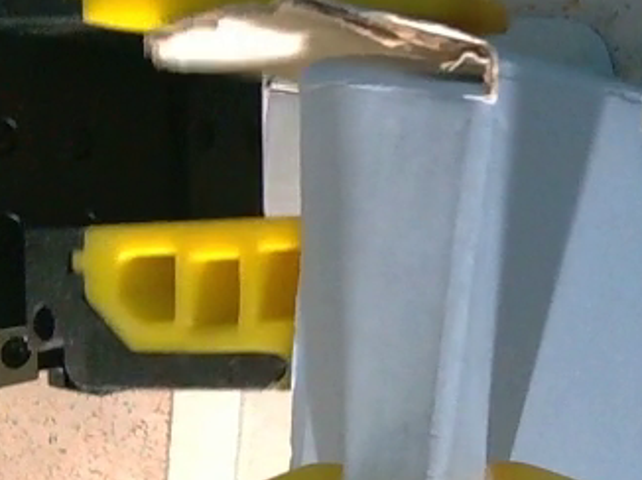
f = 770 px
does the surface at (436,215) sit closer to the lens than the surface at (241,158) does
(yes/no)
Yes.
How far is it from the surface at (241,158) over to the surface at (625,337)? Tell me briefly.
~9.1 centimetres
What's the straight distance from the surface at (115,0) over to the surface at (574,16)? Tell me briefly.
They're about 12.9 centimetres apart.
What's the camera's distance to the surface at (625,337)? Tell me briefly.
Close to 13.5 centimetres.
